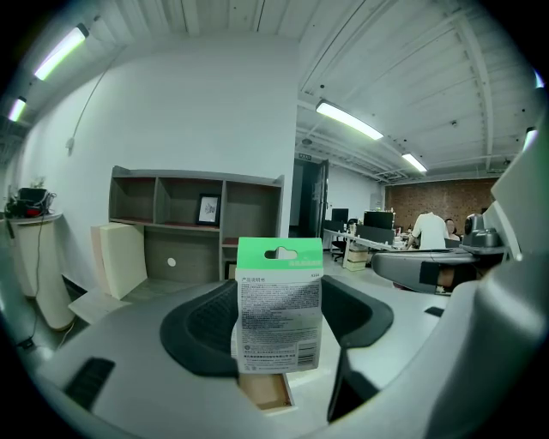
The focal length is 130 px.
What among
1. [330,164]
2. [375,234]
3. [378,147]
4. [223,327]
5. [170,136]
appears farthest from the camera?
[330,164]

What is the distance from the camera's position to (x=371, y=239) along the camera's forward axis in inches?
77.92

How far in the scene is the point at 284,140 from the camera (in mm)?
678

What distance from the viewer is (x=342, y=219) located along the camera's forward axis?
289.4 cm

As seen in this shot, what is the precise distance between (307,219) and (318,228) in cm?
63.5

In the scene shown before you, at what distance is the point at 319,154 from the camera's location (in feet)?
10.09

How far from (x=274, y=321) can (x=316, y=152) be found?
11.814 ft

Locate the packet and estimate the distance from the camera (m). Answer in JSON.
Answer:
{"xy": [279, 304], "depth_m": 0.082}

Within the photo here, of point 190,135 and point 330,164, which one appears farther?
point 330,164

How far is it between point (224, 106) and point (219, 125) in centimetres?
13.3

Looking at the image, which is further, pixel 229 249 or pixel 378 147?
pixel 378 147

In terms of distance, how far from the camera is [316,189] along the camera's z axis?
3459mm

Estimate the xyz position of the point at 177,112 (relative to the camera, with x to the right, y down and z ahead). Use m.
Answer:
(-0.546, -0.591, 0.507)

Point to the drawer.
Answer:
[263, 390]

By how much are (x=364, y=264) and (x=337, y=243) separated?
0.83 m

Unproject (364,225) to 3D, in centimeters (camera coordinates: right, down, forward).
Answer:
(169.4, 16.7, 217.8)

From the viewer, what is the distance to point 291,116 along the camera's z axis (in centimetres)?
67.6

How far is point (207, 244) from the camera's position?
61.8 cm

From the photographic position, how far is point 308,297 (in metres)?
0.08
